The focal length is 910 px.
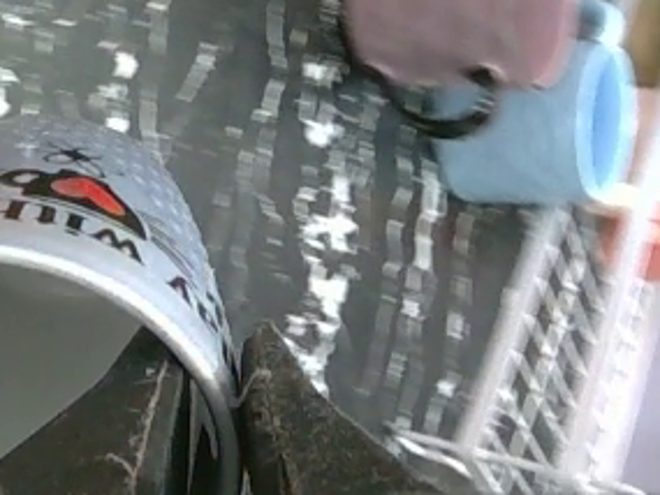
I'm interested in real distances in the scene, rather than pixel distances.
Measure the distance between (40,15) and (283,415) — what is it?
0.233 metres

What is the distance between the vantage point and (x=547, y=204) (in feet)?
1.886

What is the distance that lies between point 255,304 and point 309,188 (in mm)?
65

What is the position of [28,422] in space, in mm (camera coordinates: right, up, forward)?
(-54, -32, 160)

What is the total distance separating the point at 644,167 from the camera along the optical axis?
56.1cm

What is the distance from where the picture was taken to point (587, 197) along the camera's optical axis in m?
0.526

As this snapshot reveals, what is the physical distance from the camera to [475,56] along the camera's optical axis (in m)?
0.415

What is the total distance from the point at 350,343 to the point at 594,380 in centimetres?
13.1

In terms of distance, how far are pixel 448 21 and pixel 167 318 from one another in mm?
328

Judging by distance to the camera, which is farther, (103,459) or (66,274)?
(66,274)

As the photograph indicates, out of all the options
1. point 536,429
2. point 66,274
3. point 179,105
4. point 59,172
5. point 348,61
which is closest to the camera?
point 66,274

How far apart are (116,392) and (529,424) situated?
25.03 inches

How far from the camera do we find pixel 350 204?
47.0cm

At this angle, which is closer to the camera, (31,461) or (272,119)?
(31,461)

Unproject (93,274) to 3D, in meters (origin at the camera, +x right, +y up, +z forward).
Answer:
(-0.029, -0.003, 0.110)

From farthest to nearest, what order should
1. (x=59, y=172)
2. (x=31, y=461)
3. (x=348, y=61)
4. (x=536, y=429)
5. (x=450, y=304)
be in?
(x=536, y=429), (x=450, y=304), (x=348, y=61), (x=59, y=172), (x=31, y=461)

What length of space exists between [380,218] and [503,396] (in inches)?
8.69

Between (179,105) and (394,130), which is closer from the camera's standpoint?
(179,105)

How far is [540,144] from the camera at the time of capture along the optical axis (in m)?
0.510

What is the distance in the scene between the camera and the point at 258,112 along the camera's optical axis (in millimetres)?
395

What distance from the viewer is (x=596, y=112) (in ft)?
1.892

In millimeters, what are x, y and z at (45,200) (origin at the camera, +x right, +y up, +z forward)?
(-40, 7, 124)

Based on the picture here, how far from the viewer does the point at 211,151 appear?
0.372 m
